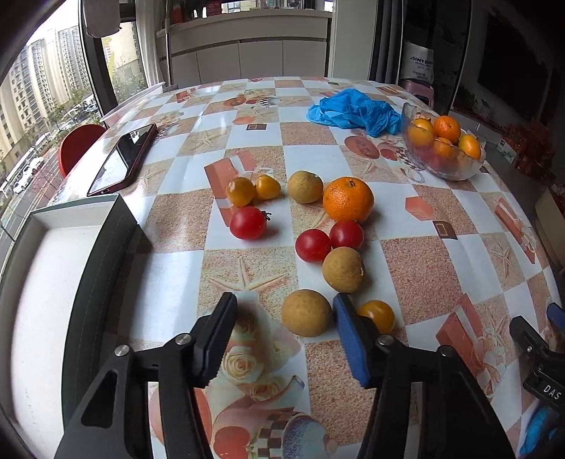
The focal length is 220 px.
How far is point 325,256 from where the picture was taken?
0.136 meters

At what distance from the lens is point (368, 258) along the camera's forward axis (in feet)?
0.481

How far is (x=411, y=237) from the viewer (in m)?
0.158

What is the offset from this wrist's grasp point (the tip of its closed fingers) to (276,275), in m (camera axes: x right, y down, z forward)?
(-0.005, -0.011, 0.010)

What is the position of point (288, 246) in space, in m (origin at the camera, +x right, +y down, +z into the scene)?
(0.003, 0.005, 0.154)

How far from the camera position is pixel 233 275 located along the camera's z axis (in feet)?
0.458

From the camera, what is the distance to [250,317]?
0.124 meters

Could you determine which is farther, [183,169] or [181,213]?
[183,169]

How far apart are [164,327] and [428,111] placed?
0.589m

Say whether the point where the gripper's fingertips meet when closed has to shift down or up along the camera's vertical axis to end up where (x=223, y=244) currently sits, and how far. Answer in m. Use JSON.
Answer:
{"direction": "up", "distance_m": 0.031}

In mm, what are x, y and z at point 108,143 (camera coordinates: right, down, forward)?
(-323, -175, 275)

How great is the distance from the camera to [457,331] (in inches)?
4.30

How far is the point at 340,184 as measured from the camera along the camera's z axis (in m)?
0.150

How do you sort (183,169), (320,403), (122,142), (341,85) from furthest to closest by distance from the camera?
(341,85)
(122,142)
(183,169)
(320,403)

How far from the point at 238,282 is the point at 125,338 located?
0.092m

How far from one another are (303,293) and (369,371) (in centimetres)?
5.7

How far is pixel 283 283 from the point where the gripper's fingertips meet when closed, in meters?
0.009

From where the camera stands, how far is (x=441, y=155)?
0.586 ft

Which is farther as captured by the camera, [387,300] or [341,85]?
[341,85]

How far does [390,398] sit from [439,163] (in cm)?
24.1

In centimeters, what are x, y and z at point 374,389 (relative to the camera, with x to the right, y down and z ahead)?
(5.2, 8.6, 9.5)

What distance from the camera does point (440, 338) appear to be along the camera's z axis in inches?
4.26

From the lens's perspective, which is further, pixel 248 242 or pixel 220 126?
pixel 220 126

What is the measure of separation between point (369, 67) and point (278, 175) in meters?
1.500

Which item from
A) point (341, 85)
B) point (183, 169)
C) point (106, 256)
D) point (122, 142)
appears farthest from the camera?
point (341, 85)

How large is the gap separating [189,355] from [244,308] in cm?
5.9

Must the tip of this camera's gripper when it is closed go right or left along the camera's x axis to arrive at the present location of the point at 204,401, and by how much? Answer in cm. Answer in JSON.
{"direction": "left", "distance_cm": 4.5}
